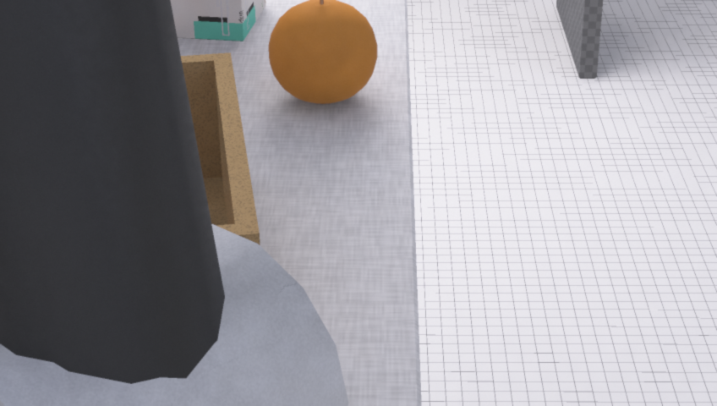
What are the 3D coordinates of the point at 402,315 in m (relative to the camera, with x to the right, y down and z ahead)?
(0.021, 0.054, 0.623)

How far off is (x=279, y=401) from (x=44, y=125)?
0.325ft

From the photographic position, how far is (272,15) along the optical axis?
97.5 centimetres

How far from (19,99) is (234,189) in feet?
0.977

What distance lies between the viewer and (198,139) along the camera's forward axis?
730mm

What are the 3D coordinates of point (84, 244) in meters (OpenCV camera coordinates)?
(-0.063, 0.010, 0.297)

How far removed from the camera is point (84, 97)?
0.285 m

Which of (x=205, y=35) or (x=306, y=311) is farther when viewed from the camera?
(x=205, y=35)

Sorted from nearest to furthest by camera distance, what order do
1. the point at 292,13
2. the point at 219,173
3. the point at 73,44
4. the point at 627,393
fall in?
the point at 73,44 < the point at 219,173 < the point at 292,13 < the point at 627,393

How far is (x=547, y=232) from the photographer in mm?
1895

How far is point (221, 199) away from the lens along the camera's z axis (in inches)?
28.35

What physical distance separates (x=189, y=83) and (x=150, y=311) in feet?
1.362

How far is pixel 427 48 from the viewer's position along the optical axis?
2513mm

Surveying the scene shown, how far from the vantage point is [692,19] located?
8.637 ft

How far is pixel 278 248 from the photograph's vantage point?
0.679 meters

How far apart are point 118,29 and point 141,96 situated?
0.056 feet

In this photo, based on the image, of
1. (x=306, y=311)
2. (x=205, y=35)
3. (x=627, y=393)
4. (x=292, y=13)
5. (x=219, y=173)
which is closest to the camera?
(x=306, y=311)

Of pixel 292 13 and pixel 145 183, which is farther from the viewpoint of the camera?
pixel 292 13

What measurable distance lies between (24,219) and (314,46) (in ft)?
1.684

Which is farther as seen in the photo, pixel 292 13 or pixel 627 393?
pixel 627 393

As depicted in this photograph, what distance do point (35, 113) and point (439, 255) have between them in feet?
5.161

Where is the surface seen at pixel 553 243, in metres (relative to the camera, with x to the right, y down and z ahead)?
(0.281, 0.058, 1.868)

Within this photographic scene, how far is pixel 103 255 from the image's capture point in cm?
29.9
